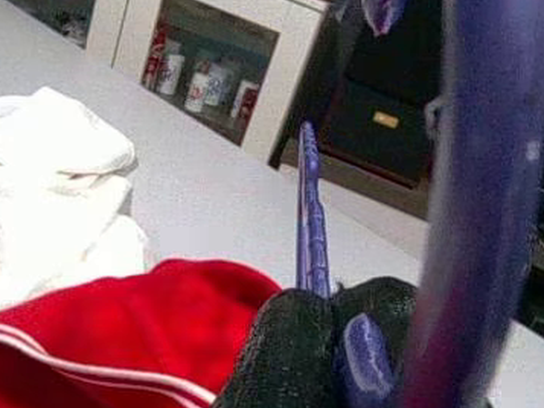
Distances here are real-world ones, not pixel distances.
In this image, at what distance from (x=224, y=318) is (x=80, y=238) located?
0.553ft

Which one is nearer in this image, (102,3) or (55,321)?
(55,321)

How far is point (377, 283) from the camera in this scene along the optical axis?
83 mm

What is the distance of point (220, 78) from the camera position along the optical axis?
1.37 metres

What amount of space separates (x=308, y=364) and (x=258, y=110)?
1.23 m

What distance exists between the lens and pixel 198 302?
23.1cm

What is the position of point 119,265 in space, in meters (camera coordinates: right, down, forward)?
(-0.095, 0.039, 0.383)

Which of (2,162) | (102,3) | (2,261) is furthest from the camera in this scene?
(102,3)

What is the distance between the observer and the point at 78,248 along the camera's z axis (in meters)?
0.36

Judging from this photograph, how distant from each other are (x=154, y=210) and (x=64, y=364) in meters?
0.33

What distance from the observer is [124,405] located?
7.46 inches

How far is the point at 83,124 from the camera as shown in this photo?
1.801 ft

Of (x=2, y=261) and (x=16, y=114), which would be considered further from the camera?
(x=16, y=114)

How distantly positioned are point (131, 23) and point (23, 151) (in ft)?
2.86

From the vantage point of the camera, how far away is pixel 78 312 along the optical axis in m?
0.20

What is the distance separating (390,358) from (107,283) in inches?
6.67

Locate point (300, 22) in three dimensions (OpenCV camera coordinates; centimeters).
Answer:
(5.6, -35.0, 120.4)

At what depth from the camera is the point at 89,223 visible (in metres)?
0.40

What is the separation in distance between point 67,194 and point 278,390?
41.0cm

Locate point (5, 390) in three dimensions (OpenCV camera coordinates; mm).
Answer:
(-87, 61, 197)

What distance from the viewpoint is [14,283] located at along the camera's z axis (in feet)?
1.01

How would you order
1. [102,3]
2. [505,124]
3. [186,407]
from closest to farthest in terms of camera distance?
[505,124] → [186,407] → [102,3]

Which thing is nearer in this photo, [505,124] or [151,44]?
[505,124]
